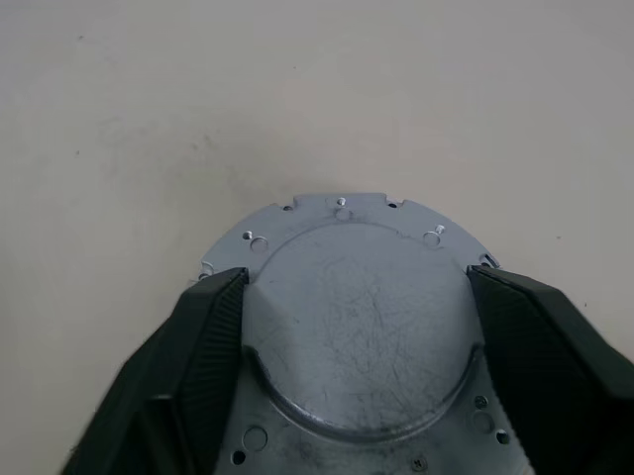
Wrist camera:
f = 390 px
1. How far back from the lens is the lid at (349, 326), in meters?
0.088
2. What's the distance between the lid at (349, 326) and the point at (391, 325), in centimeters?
1.0
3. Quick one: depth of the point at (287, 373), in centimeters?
8.2
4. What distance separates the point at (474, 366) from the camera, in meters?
0.086
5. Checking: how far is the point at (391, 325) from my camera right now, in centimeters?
8.9
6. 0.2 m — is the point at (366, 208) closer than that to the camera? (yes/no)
Yes.
